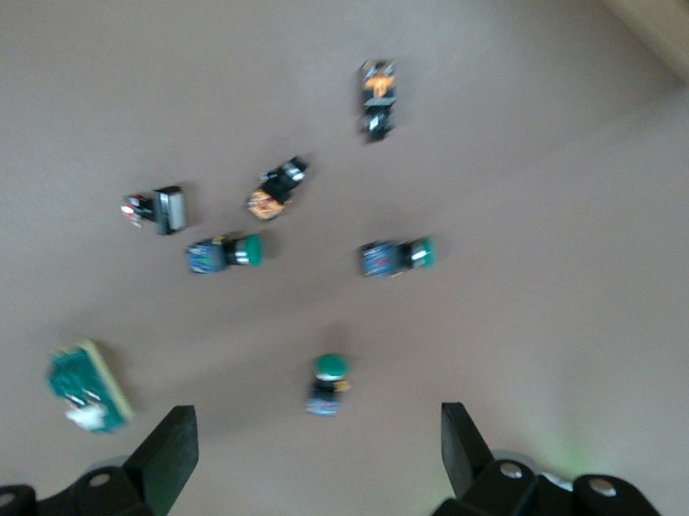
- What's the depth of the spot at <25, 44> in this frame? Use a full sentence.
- The range from the camera to the spot at <25, 44> is 42.1 cm.
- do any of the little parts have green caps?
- yes, three of them do
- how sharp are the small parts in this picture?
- pretty blurry
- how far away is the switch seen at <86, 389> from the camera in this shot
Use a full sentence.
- The range from the camera to the switch seen at <86, 389> is 50.6 cm.
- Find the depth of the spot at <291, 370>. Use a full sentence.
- The distance between the lens and the spot at <291, 370> is 55.3 cm.
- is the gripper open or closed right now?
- open
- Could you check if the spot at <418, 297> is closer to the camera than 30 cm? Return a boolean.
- False
